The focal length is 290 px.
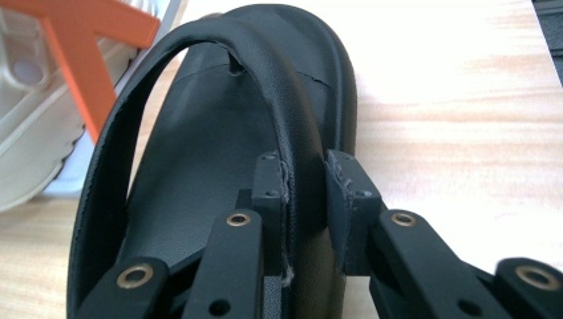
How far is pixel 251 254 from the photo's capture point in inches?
2.33

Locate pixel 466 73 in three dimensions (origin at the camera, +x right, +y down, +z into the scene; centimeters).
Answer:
(11.8, -5.4, 18.3)

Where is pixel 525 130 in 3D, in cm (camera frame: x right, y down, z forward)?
(13.5, -1.6, 15.8)

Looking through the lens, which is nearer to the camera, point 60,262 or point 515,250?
point 515,250

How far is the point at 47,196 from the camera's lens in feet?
0.746

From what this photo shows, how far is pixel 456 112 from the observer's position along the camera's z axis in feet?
0.566

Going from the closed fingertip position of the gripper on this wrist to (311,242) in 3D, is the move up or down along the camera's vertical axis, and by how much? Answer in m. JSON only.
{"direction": "down", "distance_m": 0.019}

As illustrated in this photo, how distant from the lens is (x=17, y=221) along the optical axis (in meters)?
0.223

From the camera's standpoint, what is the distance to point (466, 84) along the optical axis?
0.179 m

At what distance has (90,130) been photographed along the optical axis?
204mm

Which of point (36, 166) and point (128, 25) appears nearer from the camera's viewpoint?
point (36, 166)

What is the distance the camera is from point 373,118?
185 millimetres

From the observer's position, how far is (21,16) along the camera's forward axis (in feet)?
0.617

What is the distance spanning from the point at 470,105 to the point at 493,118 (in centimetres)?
1.4

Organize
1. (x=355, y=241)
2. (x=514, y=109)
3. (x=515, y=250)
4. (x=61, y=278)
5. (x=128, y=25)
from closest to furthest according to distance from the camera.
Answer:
1. (x=355, y=241)
2. (x=515, y=250)
3. (x=514, y=109)
4. (x=61, y=278)
5. (x=128, y=25)

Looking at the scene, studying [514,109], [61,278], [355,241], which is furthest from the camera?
[61,278]

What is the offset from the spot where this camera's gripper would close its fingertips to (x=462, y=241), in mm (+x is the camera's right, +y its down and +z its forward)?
(81, 34, 29)

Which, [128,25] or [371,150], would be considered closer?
[371,150]

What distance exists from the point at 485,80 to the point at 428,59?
0.122 ft

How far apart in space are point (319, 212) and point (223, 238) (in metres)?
0.036

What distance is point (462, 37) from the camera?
19.5 cm

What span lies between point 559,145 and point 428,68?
0.083 meters

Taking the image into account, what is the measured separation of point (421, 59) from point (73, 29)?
0.772 ft

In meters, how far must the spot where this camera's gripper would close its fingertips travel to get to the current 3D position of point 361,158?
0.074

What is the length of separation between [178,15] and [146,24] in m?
0.048

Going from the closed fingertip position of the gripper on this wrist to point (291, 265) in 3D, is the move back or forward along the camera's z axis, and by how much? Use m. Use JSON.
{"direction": "back", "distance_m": 0.031}

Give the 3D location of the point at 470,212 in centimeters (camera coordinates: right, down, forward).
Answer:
(9.7, 2.7, 14.6)
